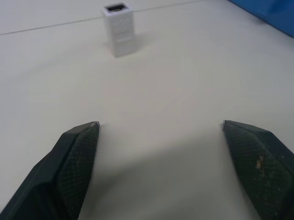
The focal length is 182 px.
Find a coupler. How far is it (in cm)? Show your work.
Pixel: (119, 28)
Opposite edges: (107, 32), (133, 26)
Size in the image = √((133 − 107)² + (32 − 26)²) = 27 px
Physical size ≈ 2.0 cm
Distance from the camera = focal length × physical size / size in the image = 182 × 2.0 / 27 = 13.5 cm
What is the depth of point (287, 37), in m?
0.165
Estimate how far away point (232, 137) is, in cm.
8.8
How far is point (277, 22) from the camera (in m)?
0.164
